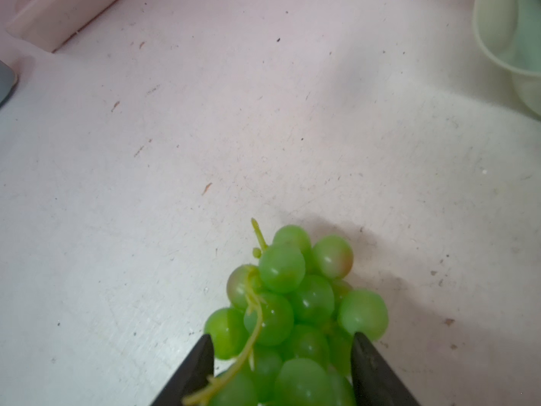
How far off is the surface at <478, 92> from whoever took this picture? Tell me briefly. Around 145 millimetres.
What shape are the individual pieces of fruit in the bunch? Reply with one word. Round
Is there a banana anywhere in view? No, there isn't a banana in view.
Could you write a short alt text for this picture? A bunch of green grapes near a gripper's dark fingers on a scuffed, pale surface.
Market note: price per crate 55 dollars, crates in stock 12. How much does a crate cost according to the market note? A crate costs 55 dollars.
